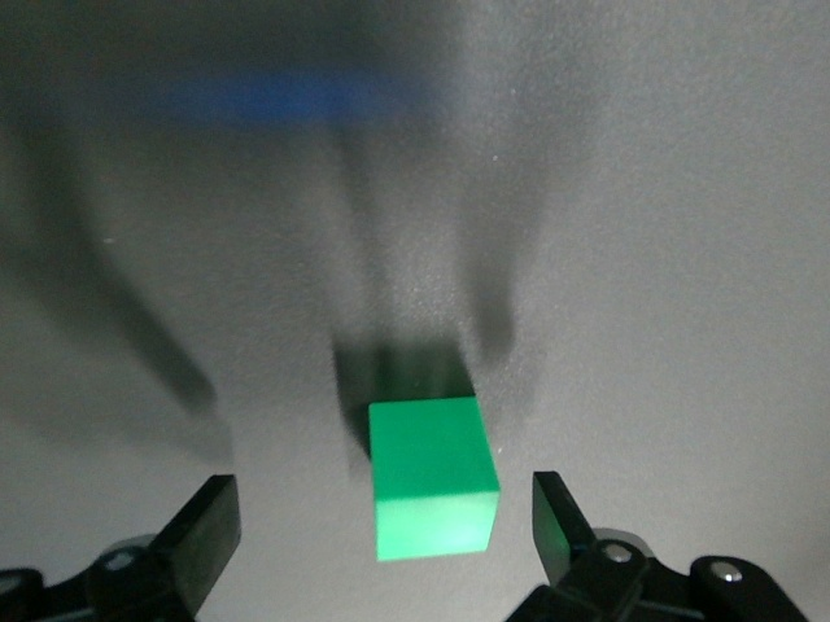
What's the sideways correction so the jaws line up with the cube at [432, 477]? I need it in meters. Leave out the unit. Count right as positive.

0.014

